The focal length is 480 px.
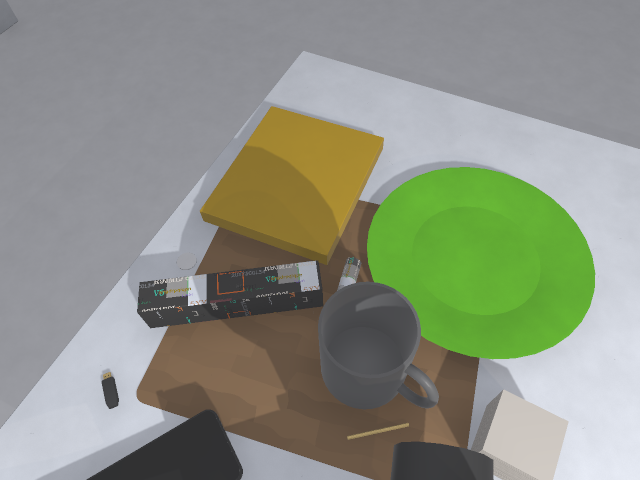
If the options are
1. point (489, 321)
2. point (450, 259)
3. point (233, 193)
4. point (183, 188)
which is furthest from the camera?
point (183, 188)

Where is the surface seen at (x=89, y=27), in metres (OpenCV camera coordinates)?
(-0.942, -0.868, 1.976)

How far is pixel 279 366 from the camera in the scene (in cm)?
52.2

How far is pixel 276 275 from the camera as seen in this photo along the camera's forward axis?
53.1 cm

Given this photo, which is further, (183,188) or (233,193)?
(183,188)

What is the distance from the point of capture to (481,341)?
1.697 feet

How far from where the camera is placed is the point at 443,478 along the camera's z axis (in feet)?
1.161

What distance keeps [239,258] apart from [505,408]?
1.106 feet

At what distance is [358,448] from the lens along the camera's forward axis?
0.476 metres

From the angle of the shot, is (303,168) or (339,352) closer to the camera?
(339,352)

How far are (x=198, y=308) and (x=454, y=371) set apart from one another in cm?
28.2

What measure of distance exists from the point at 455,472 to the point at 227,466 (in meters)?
0.221

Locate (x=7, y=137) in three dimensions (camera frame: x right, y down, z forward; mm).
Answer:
(-1064, -349, 1646)

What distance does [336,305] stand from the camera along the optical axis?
0.467 m

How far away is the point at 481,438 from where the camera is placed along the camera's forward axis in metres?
0.445

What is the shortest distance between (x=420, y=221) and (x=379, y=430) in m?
0.260

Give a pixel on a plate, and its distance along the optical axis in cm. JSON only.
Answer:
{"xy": [483, 261], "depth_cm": 58.1}

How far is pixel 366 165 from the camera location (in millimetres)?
641
